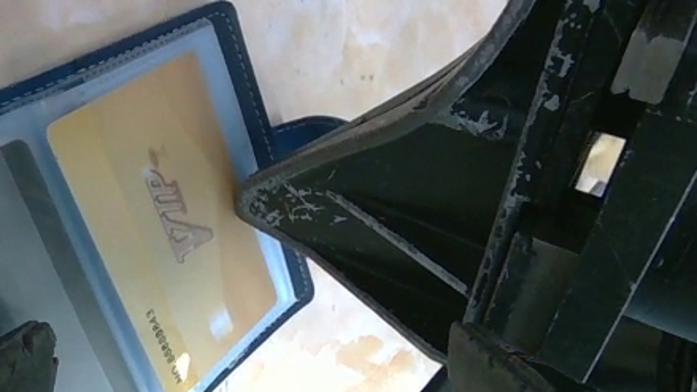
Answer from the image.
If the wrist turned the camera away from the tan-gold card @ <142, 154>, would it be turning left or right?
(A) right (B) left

(A)

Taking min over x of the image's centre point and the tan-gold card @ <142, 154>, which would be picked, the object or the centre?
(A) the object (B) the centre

(A)

